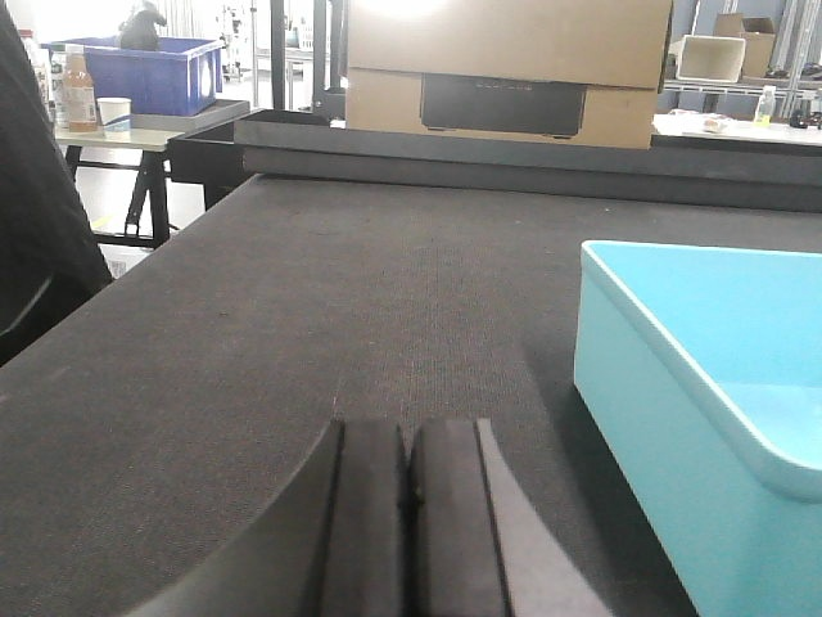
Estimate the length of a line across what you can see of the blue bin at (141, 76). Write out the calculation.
Physical span ≈ 13.6 cm
Edge pixels: (141, 52), (141, 113)
Apparent span = 113 − 52 = 61 px
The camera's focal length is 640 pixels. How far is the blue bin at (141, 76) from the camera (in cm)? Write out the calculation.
Distance from the camera = focal length × physical span ÷ apparent span = 640 × 13.6 ÷ 61 = 142.7 cm
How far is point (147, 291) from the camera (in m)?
0.570
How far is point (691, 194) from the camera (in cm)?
95.0
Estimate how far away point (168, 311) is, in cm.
52.9
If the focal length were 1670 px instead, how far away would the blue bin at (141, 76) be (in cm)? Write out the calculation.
Distance from the camera = focal length × physical span ÷ apparent span = 1670 × 13.6 ÷ 61 = 372.3 cm
